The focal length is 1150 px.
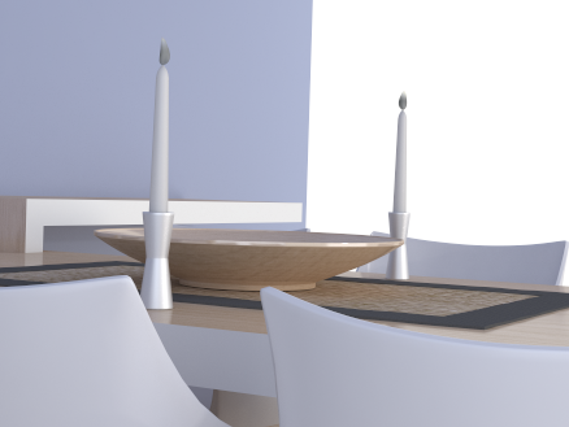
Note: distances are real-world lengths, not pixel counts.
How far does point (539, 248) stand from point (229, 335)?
126 cm

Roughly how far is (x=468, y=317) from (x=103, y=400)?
56 cm

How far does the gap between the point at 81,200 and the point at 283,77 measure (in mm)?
1890

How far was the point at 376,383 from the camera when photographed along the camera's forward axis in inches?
34.1

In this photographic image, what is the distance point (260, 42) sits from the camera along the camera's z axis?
4.33 meters

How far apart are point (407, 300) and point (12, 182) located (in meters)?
1.79

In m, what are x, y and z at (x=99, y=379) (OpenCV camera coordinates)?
(-0.17, 0.15, 1.05)

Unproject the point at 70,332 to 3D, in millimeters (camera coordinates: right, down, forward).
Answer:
(-195, 109, 1044)

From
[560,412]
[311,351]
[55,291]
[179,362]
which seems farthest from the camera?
[179,362]

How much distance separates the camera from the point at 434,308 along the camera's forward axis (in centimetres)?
158

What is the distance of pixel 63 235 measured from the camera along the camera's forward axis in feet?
11.1

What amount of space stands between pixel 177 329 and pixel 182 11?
8.91 feet

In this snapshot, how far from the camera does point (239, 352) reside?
4.13 feet

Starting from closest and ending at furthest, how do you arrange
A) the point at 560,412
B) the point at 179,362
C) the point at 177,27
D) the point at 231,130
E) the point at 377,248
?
the point at 560,412
the point at 179,362
the point at 377,248
the point at 177,27
the point at 231,130

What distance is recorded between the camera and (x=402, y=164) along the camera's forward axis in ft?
6.96

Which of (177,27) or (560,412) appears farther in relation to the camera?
(177,27)

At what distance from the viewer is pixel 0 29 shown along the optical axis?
3126mm

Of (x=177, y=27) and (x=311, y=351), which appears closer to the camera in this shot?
(x=311, y=351)

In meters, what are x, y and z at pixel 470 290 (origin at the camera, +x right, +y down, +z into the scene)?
(0.30, 0.13, 1.90)

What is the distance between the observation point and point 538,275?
2.37 meters

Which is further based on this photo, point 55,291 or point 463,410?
point 55,291

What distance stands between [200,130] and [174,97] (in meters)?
0.19

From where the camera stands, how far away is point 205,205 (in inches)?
126
